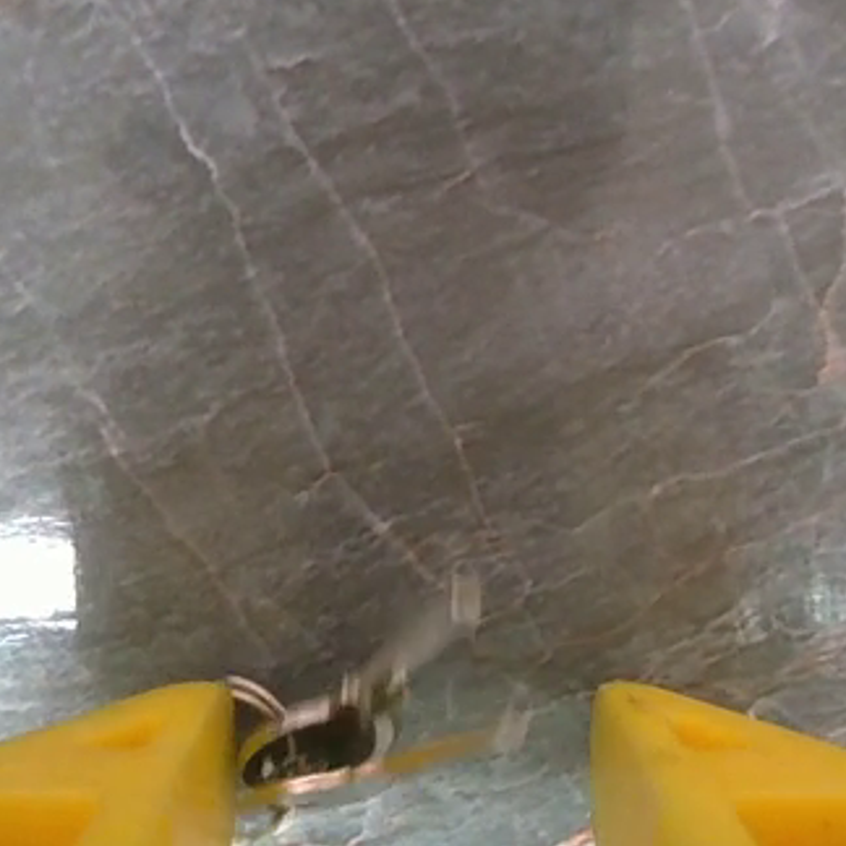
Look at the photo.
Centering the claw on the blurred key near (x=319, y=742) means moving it 0.9 centimeters to the left and 0.3 centimeters down.
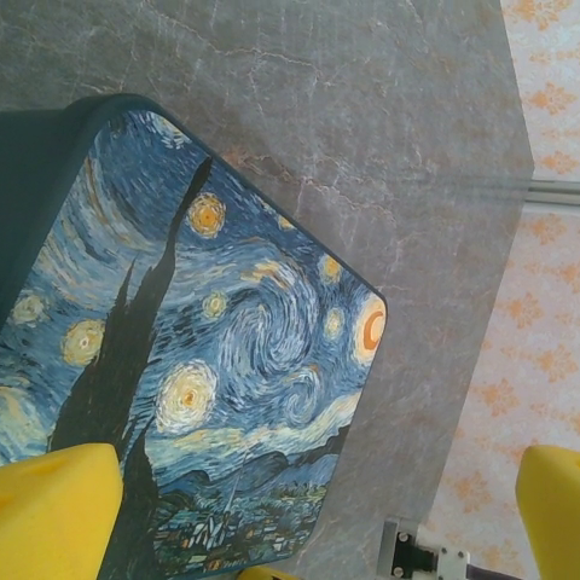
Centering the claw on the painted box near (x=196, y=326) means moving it 3.6 centimeters to the left and 0.1 centimeters up.
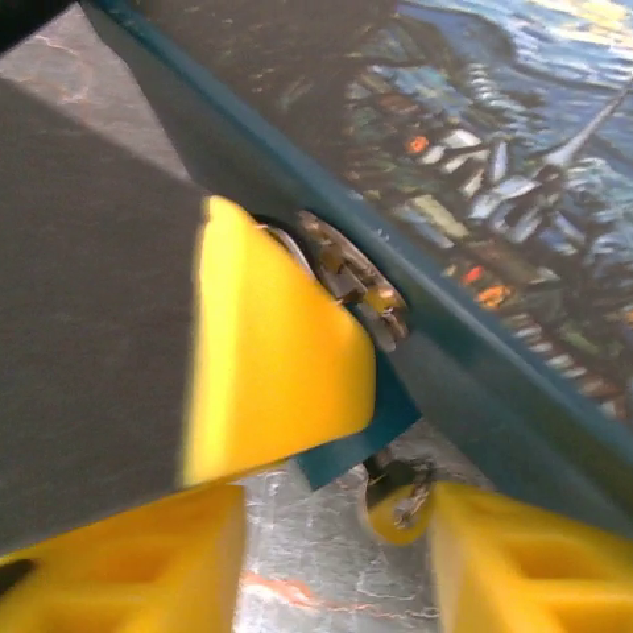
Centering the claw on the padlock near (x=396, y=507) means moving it 1.6 centimeters to the right and 3.4 centimeters down.
